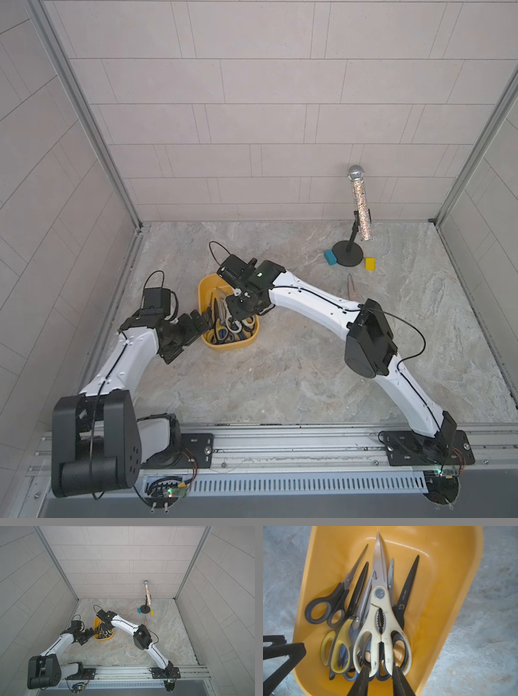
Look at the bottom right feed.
In camera terms, does the TCP go up or down to point at the cream shears @ x=381, y=616?
Answer: Up.
